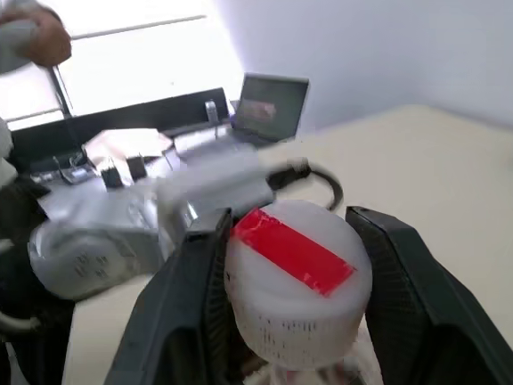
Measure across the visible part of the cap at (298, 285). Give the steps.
Actual size ≈ 4.1 cm
Edge pixels: (298, 200), (298, 370)
Size in the image = 370 - 200 = 170 px
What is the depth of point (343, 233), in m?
0.087
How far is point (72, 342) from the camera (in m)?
0.364
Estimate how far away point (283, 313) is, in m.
0.073
